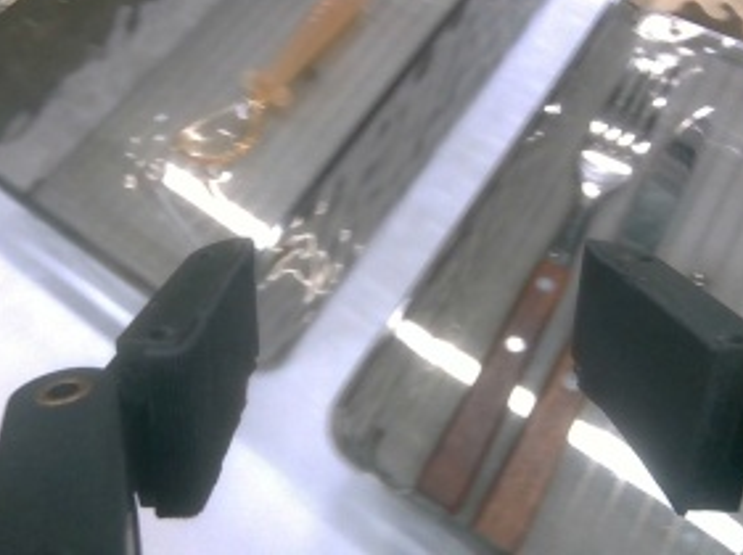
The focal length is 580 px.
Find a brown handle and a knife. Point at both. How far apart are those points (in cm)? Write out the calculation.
Brown handle: at (453, 466), depth: about 20.4 cm
Knife: at (503, 521), depth: about 19.5 cm
Gap across the image: about 2.2 cm
Depth gap = 20.4 - 19.5 = 0.9 cm
Straight-line distance = sqrt(gap across the image^2 + depth gap^2) = sqrt(2.2^2 + 0.9^2) = 2.4 cm
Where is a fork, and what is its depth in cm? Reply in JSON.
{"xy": [614, 149], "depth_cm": 25.4}
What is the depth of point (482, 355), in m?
0.220
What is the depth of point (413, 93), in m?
0.199
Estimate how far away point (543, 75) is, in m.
0.274
